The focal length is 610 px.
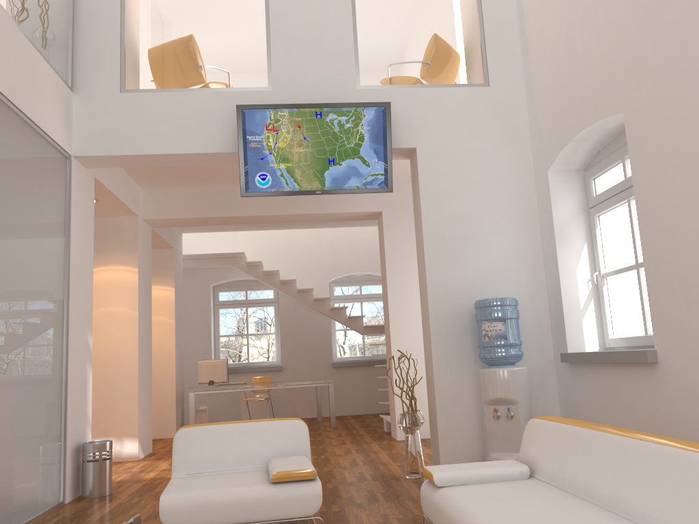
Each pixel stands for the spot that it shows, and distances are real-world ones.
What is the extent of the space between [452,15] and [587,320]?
10.6 ft

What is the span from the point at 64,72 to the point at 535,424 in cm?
487

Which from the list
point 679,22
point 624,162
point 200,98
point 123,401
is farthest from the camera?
point 123,401

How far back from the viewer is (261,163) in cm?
545

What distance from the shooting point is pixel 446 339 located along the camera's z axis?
17.9 feet

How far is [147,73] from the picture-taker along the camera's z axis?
5.67m

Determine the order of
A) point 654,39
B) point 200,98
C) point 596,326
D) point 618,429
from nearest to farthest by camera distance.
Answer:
point 618,429, point 654,39, point 596,326, point 200,98

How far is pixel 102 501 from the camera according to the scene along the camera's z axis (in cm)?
499

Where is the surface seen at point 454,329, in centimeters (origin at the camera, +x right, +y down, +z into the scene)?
(95, 61, 548)

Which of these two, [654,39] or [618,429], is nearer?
[618,429]

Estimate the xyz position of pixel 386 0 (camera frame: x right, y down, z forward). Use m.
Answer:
(0.37, -2.59, 5.98)

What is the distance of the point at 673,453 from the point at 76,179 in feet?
17.0

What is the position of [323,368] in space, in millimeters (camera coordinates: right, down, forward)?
(-492, 2052, 11630)

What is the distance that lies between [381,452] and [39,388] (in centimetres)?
364

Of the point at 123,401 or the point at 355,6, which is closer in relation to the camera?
the point at 355,6

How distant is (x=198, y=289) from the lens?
38.4 ft

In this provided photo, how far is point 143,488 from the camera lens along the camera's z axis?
544 cm

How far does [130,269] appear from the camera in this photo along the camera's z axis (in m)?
7.56

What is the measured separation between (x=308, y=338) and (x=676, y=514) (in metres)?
9.80

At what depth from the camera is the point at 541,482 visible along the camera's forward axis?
122 inches

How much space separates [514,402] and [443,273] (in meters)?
1.30

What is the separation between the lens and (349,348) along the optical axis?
45.3 feet

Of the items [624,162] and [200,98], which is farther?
[200,98]
